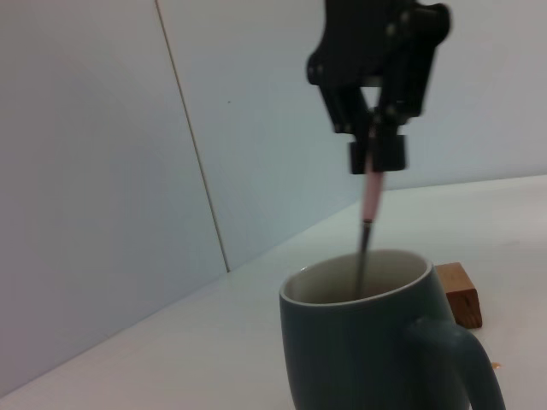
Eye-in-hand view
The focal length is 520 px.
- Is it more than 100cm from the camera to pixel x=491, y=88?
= No
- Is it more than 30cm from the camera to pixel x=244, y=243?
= Yes
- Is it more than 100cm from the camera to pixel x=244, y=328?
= No
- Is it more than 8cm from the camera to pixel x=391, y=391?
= Yes
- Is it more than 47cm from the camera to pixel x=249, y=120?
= Yes
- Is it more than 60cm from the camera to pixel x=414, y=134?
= Yes
